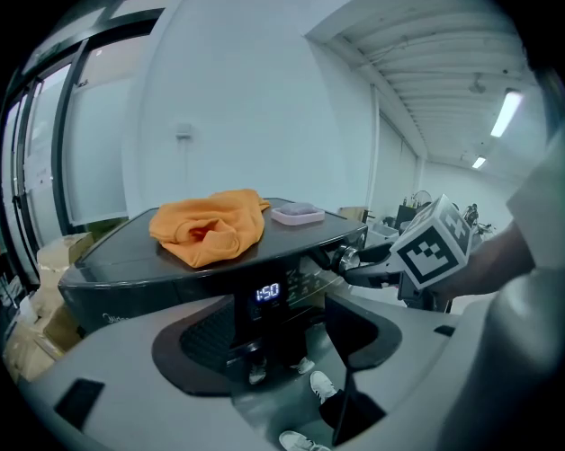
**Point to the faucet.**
I don't see the faucet anywhere in the frame.

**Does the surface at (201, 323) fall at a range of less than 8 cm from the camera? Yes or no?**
yes

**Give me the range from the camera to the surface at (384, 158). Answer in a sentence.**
I'd say 191.6 cm.

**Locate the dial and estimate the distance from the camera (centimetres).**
(349, 257), 24.5 cm

